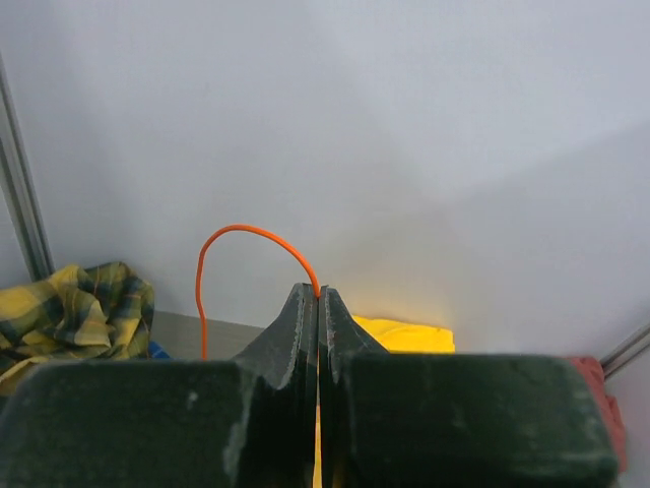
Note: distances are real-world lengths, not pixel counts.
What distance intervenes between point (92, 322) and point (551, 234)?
2.394 ft

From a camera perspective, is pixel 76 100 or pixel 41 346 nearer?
pixel 76 100

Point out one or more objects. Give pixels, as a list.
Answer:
- orange cable [244, 227]

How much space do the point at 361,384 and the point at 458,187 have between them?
626 millimetres

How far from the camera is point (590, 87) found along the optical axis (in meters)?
0.519

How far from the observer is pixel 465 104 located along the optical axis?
53.4cm

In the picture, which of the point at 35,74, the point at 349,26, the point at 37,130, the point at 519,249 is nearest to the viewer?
the point at 349,26

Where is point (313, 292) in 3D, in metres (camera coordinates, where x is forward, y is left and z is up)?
(0.132, 0.004, -0.015)

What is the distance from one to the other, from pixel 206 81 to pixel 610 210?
65.1 cm

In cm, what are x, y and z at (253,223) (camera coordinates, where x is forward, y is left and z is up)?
(66.2, 12.0, 3.8)

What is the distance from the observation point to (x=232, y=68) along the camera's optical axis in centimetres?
50.6

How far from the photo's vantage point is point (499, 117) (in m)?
0.546

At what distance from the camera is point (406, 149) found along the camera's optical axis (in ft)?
1.896

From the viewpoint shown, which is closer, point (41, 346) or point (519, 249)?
point (41, 346)

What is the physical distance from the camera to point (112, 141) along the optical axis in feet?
1.864

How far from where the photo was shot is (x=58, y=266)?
72.8cm

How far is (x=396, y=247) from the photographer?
2.282 feet

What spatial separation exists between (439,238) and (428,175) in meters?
0.128
